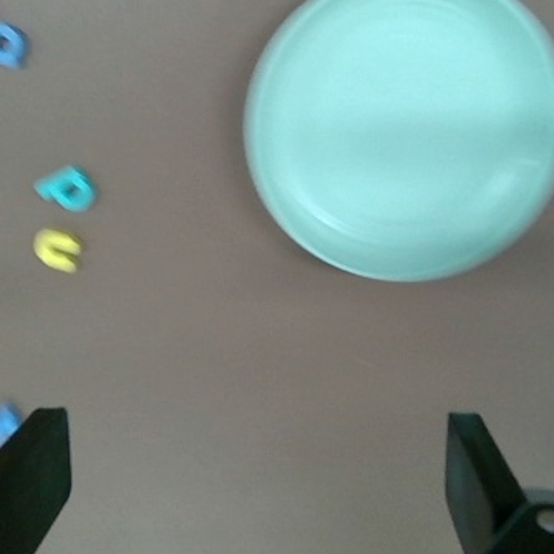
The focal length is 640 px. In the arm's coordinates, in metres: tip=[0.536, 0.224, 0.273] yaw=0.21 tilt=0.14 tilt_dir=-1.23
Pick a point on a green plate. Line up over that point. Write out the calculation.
Green plate: at (410, 120)
Where the gripper would land: (277, 186)
Offset right in the picture ≈ 0.087 m
Offset up in the picture ≈ 0.039 m
Picture right, in the arm's axes = (cos(yaw), sin(yaw)) = (cos(0.21), sin(0.21)) = (0.978, 0.208)
Picture up, in the arm's axes = (-sin(yaw), cos(yaw)) = (-0.208, 0.978)
Move = offset right × picture right + offset up × picture up = 0.087 × (0.978, 0.208) + 0.039 × (-0.208, 0.978) = (0.077, 0.056) m
New position = tip + move = (0.536, 0.224) + (0.077, 0.056) = (0.613, 0.280) m
Length of the move = √(0.077² + 0.056²) = 0.095 m
Lined up to begin with (within 0.02 m)? 0.095 ≥ 0.02, so no
